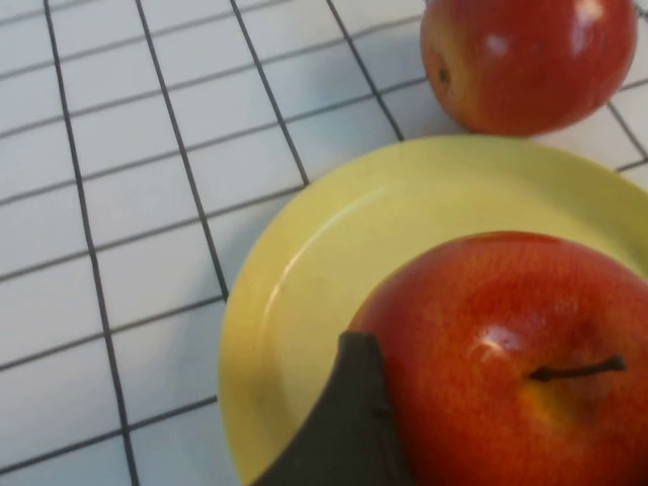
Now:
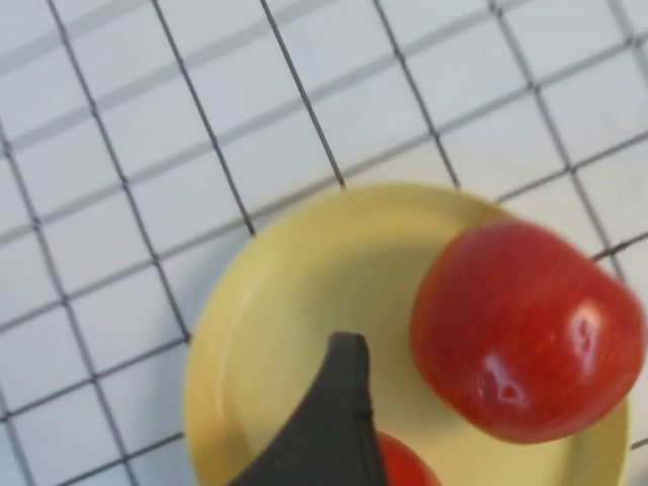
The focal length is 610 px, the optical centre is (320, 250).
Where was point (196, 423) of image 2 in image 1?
[230, 372]
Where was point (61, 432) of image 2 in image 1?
[58, 393]
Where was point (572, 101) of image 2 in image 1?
[642, 96]
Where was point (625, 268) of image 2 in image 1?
out of view
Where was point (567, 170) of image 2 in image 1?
[643, 154]
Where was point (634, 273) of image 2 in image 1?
out of view
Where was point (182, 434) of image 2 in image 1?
[204, 403]
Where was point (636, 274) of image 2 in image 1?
out of view
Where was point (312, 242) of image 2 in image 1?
[376, 203]
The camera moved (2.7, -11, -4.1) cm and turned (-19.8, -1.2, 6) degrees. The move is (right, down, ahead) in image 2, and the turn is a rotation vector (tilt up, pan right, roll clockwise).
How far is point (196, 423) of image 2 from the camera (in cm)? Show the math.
Match in image 1: (230, 372)
Lens distortion: small
Without the rotation = (230, 372) rotated by (19.8, 1.2, -6) degrees = (246, 167)
Disparity in y = 167 - 423 = -256 px
Pixels from centre = 167 - 250 = -83 px
Depth = (focal length × move down - pixels from centre × move ahead) / disparity = (610 × (-11) - (-83) × (-4.1)) / (-256) = (-6710 - 340.3) / (-256) = -7050.3 / (-256) = 27.5 cm
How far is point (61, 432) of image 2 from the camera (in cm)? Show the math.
Match in image 1: (58, 393)
Lens distortion: small
Without the rotation = (58, 393) rotated by (19.8, 1.2, -6) degrees = (85, 204)
Disparity in y = 204 - 432 = -228 px
Pixels from centre = 204 - 250 = -46 px
Depth = (focal length × move down - pixels from centre × move ahead) / disparity = (610 × (-11) - (-46) × (-4.1)) / (-228) = (-6710 - 188.6) / (-228) = -6898.6 / (-228) = 30.3 cm
